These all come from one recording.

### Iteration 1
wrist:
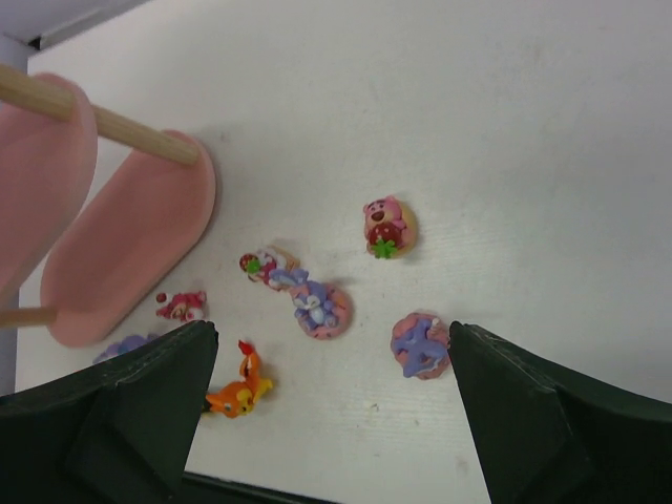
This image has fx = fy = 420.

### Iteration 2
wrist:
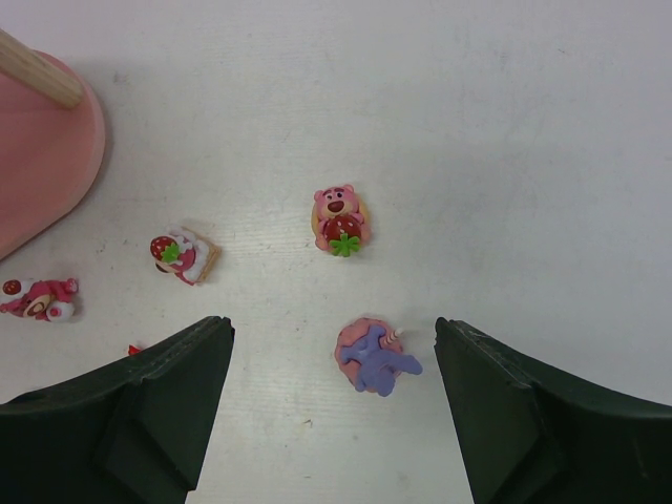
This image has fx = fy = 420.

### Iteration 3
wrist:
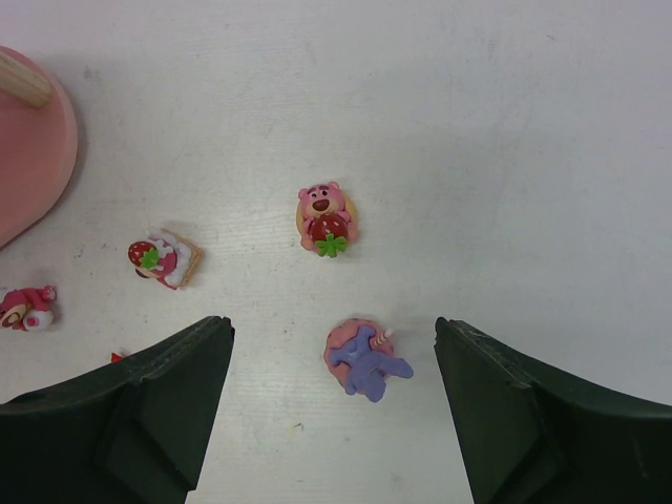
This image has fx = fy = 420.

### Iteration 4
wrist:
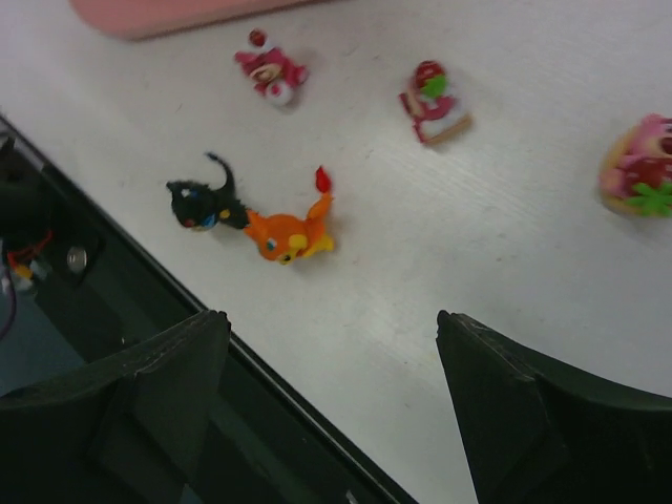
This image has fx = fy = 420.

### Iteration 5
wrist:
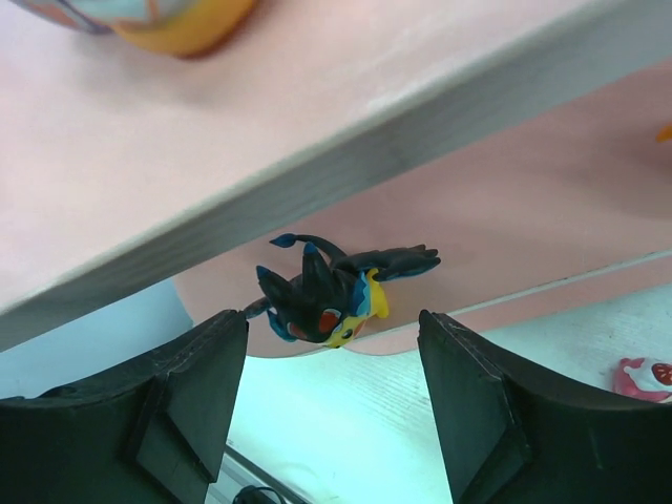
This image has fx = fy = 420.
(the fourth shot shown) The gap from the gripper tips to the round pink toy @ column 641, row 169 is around 21.0 cm.
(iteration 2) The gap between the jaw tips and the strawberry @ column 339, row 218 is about 19.6 cm.
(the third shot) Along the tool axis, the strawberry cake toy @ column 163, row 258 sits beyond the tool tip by 12.8 cm.
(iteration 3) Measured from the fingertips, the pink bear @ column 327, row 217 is 18.4 cm away.
